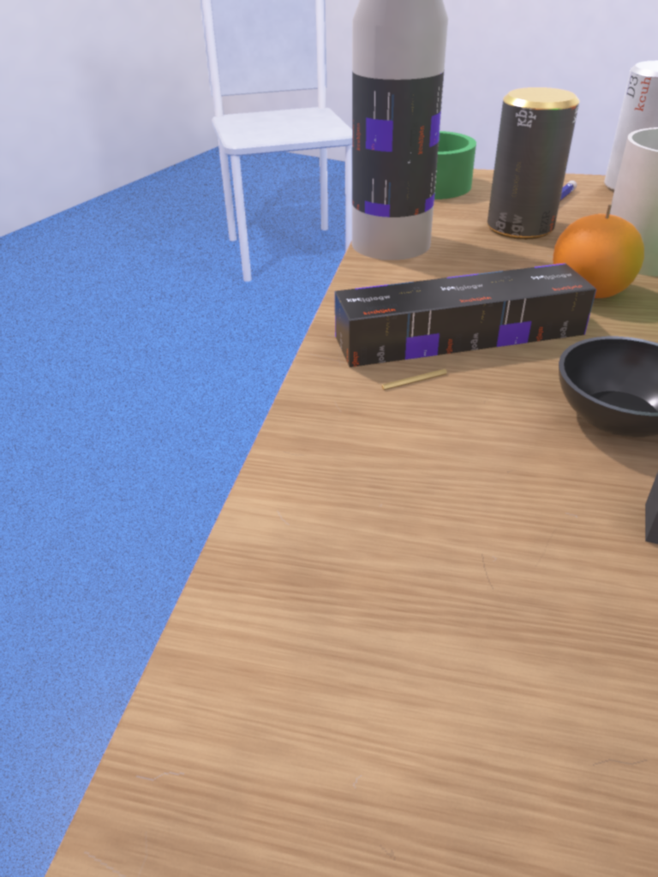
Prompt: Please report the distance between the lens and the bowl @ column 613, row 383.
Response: 0.45m.

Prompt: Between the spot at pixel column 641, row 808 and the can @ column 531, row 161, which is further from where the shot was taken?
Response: The can @ column 531, row 161.

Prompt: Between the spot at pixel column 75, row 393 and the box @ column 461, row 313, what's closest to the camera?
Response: The box @ column 461, row 313.

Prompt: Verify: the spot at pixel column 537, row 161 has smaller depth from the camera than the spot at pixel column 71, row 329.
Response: Yes.

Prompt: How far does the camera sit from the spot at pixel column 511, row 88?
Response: 2.89m.

